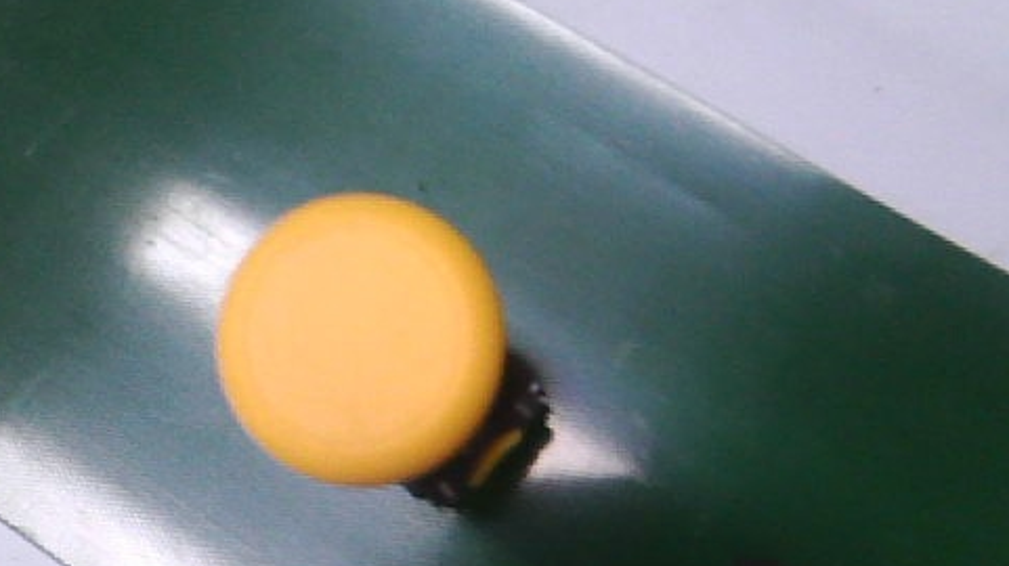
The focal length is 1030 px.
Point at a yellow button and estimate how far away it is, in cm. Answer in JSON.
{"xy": [361, 319], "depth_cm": 12.8}
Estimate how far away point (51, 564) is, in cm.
28.1
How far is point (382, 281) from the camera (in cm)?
12.8
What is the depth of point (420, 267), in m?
0.128
